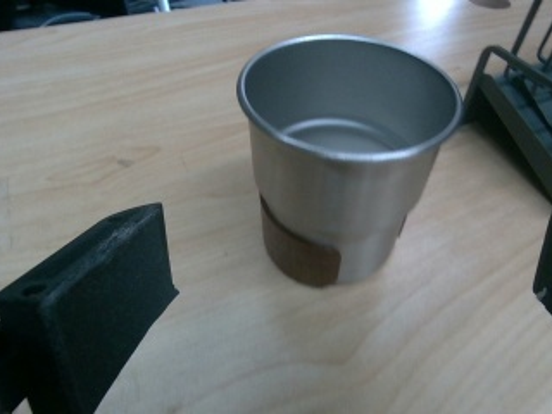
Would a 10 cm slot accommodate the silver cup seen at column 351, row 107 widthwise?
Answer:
yes
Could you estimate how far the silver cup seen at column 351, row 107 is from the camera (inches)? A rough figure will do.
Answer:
Roughly 7 in from the viewpoint.
